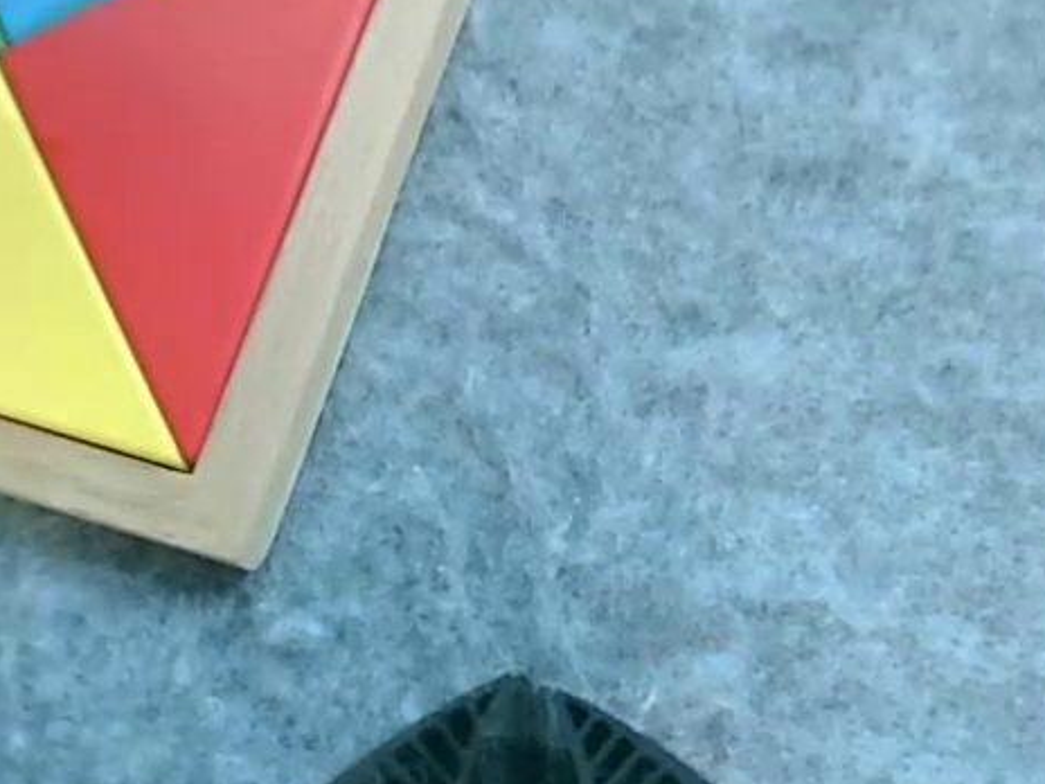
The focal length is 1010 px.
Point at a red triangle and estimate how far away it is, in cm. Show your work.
Pixel: (179, 100)
Opposite edges: (28, 118), (286, 218)
Size in the image = √((286 - 28)² + (218 - 118)²) = 277 px
Physical size ≈ 3.9 cm
Distance = focal length · physical size / size in the image = 1010 · 3.9 / 277 = 14.2 cm
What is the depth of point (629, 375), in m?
0.14
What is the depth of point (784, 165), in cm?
14.8
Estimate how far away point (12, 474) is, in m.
0.13
